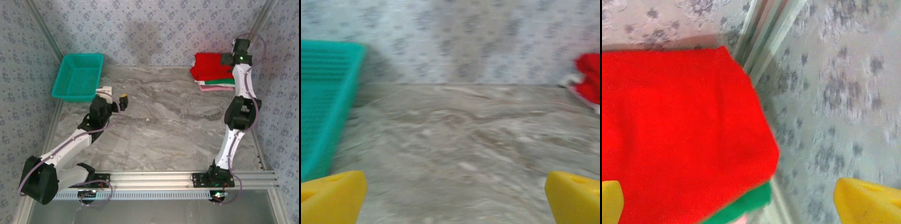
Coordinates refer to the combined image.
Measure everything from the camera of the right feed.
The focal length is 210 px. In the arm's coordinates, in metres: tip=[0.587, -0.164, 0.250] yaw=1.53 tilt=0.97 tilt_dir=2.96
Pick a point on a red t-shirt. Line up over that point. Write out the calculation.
Red t-shirt: pixel (654, 136)
Where the gripper would land: (702, 212)
Offset right in the picture ≈ -0.052 m
Offset up in the picture ≈ 0.068 m
Picture right, in the arm's axes = (cos(yaw), sin(yaw)) = (cos(1.53), sin(1.53)) = (0.041, 0.999)
Picture up, in the arm's axes = (-sin(yaw), cos(yaw)) = (-0.999, 0.041)
Move = offset right * picture right + offset up * picture up = -0.052 * (0.041, 0.999) + 0.068 * (-0.999, 0.041) = (-0.070, -0.049) m
New position = tip + move = (0.587, -0.164) + (-0.070, -0.049) = (0.517, -0.213) m
Length of the move = sqrt((-0.070)^2 + (-0.049)^2) = 0.085 m
Already lined up (within 0.02 m)? 0.085 >= 0.02, so no
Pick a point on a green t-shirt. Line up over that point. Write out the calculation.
Green t-shirt: pixel (742, 211)
Where the gripper would land: (702, 212)
Offset right in the picture ≈ 0.048 m
Offset up in the picture ≈ 0.003 m
Picture right, in the arm's axes = (cos(yaw), sin(yaw)) = (cos(1.53), sin(1.53)) = (0.041, 0.999)
Picture up, in the arm's axes = (-sin(yaw), cos(yaw)) = (-0.999, 0.041)
Move = offset right * picture right + offset up * picture up = 0.048 * (0.041, 0.999) + 0.003 * (-0.999, 0.041) = (-0.001, 0.048) m
New position = tip + move = (0.587, -0.164) + (-0.001, 0.048) = (0.586, -0.116) m
Length of the move = sqrt((-0.001)^2 + 0.048^2) = 0.048 m
Already lined up (within 0.02 m)? 0.048 >= 0.02, so no
